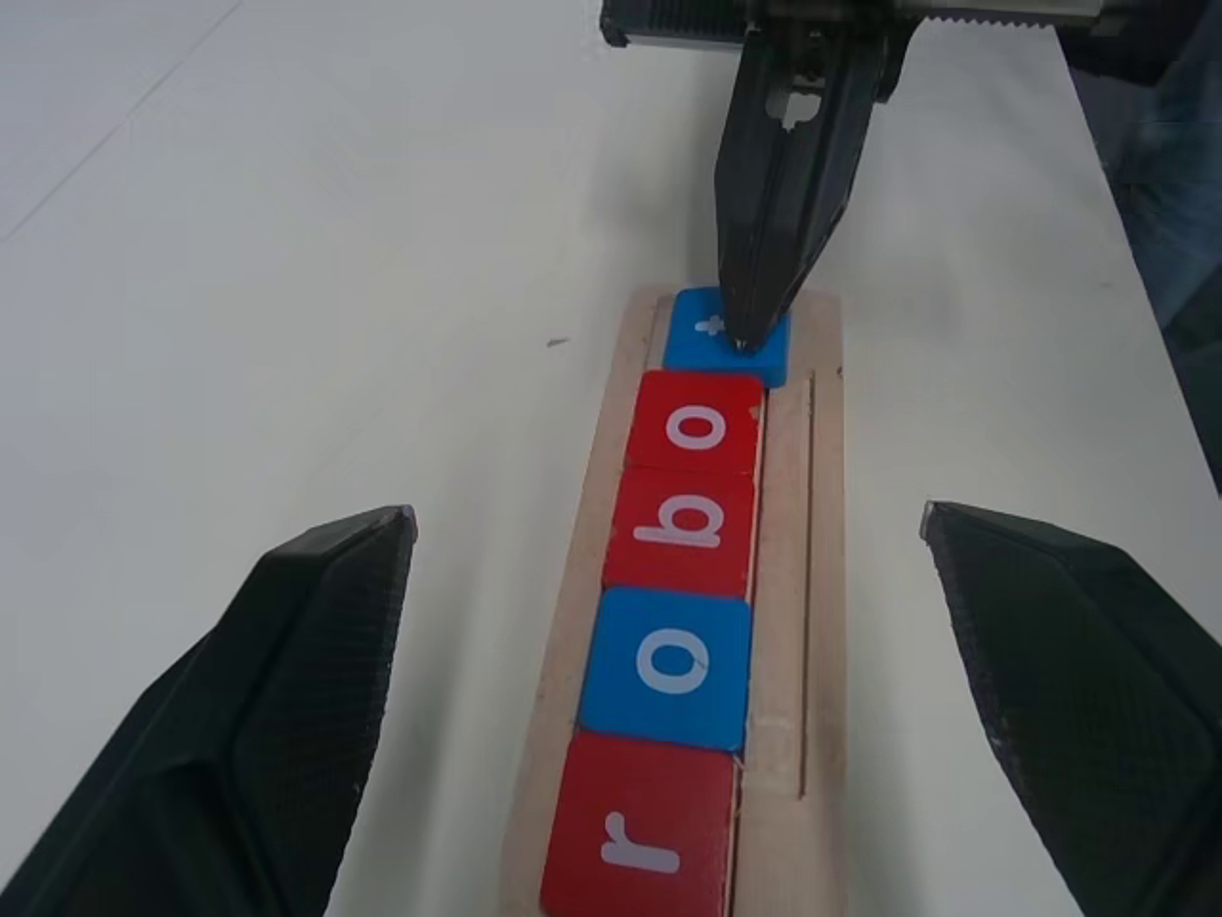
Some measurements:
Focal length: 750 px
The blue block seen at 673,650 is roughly 3 centimetres across.
